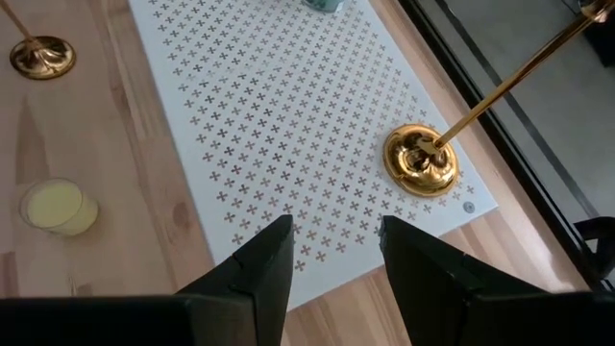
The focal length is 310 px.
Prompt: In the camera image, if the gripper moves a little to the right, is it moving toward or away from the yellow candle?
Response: away from

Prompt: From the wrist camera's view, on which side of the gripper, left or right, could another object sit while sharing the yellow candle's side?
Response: left

